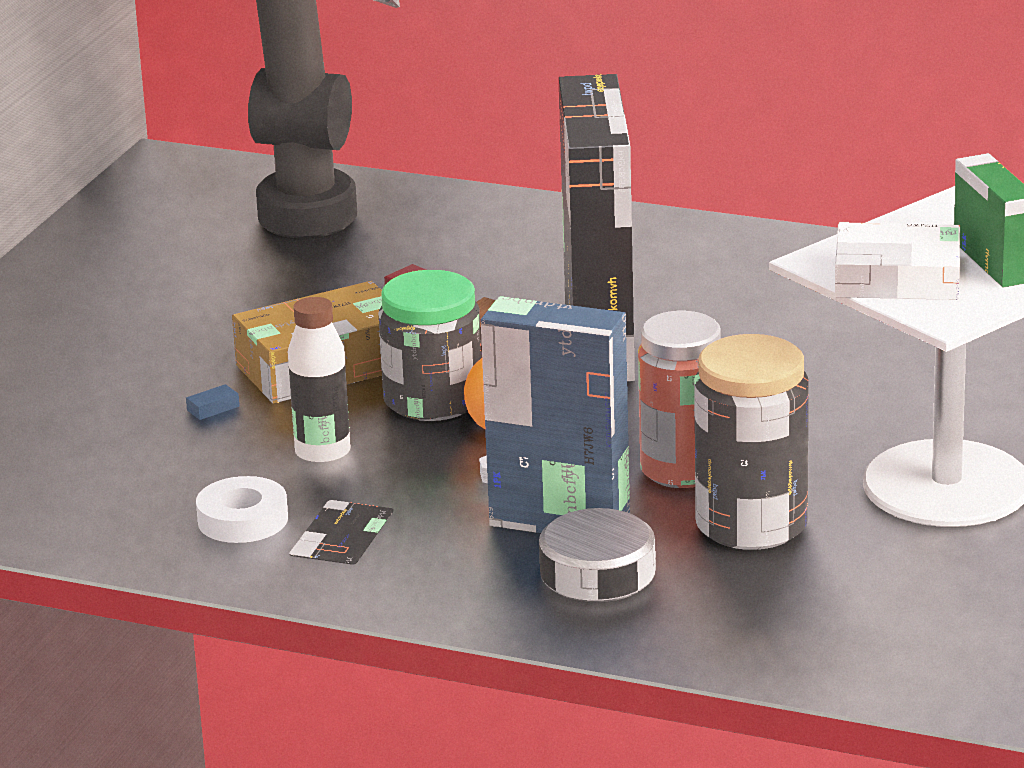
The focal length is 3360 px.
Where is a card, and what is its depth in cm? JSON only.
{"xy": [341, 532], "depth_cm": 255.0}
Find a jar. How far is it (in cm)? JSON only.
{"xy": [670, 393], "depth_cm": 255.1}
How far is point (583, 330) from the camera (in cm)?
244.7
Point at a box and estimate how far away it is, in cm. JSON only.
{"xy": [990, 217], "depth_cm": 244.5}
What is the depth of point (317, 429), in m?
2.64
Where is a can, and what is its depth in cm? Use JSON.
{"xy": [597, 555], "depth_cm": 244.0}
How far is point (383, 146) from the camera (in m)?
5.39
